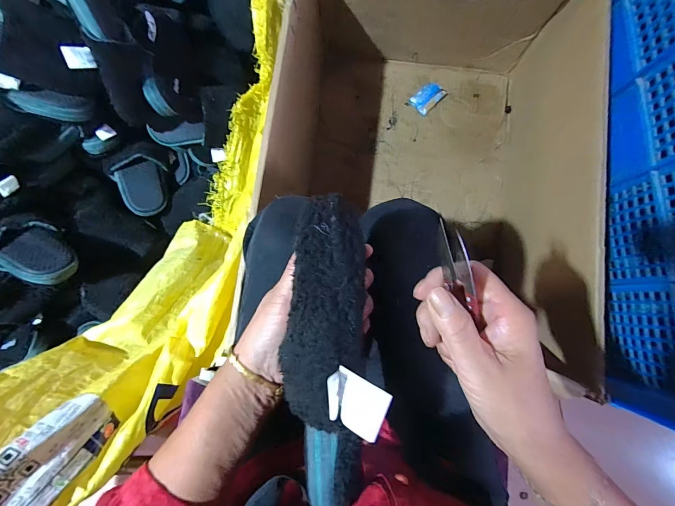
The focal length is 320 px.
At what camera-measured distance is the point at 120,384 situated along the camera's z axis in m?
0.455

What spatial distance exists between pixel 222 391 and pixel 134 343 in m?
0.373

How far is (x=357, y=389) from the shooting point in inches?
7.14

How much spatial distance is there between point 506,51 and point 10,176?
0.980 metres

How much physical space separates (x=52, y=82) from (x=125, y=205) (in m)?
0.218

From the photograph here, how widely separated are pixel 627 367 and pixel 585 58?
0.498 meters

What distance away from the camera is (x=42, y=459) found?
371 mm

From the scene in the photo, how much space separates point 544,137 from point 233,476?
0.729 meters

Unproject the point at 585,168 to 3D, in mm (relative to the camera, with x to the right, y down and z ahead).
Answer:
(372, -127, 481)

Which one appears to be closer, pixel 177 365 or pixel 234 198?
pixel 177 365

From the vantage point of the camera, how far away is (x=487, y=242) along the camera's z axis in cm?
73.0

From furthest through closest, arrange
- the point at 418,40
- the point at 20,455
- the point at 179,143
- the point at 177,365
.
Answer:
1. the point at 418,40
2. the point at 179,143
3. the point at 177,365
4. the point at 20,455

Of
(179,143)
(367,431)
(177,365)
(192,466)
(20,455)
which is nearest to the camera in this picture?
(367,431)

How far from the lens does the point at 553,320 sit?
0.499m

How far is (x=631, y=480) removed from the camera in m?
1.169

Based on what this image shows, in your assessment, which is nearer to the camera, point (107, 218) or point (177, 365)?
point (177, 365)

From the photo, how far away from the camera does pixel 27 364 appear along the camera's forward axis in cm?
43.5

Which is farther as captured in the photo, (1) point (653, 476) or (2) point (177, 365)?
(1) point (653, 476)

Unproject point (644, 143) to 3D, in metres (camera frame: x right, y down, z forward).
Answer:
(0.441, -0.157, 0.460)

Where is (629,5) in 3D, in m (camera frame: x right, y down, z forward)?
(0.431, -0.365, 0.472)

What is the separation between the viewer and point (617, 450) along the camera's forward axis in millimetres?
1174

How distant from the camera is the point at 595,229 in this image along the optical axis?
17.24 inches

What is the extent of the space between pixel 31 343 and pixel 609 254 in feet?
3.177
